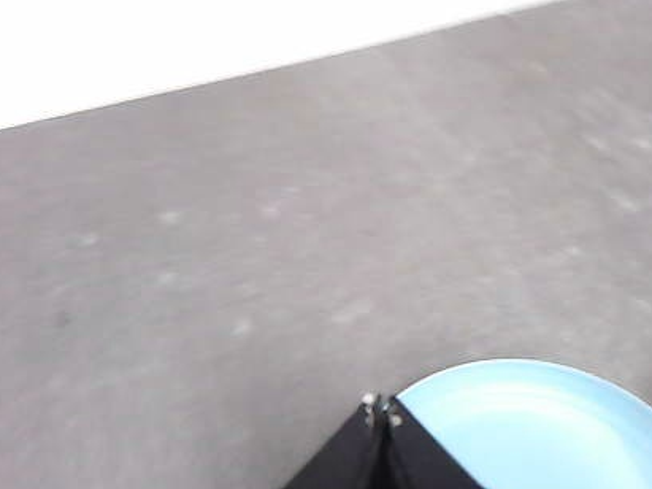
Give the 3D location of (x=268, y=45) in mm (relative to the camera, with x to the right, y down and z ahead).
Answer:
(-58, -205, 761)

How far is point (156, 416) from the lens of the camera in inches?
18.13

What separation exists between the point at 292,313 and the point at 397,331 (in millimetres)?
77

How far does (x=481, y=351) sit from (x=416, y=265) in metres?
0.095

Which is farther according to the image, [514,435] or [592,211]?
[592,211]

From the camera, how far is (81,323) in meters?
0.529

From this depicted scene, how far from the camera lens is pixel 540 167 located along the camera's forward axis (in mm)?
620

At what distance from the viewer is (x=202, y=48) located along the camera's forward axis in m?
0.740

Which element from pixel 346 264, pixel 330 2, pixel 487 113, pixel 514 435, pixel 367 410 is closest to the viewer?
pixel 367 410

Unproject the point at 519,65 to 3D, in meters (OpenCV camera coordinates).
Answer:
(0.202, -0.186, 0.748)

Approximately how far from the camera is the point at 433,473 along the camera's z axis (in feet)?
0.316

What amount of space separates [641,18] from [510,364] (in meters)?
0.548

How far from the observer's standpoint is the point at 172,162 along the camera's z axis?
0.669m

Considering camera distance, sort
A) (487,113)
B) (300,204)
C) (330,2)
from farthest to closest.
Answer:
(330,2)
(487,113)
(300,204)

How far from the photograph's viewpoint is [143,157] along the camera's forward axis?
2.221ft

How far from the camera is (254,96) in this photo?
743 mm

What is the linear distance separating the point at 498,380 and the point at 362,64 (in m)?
0.442

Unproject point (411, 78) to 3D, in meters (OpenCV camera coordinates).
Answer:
(0.088, -0.171, 0.745)

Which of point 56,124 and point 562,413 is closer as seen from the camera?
point 562,413

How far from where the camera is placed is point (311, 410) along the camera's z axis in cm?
45.3

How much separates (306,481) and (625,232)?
0.515m

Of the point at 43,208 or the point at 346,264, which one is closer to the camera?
the point at 346,264

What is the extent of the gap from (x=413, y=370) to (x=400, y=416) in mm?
358
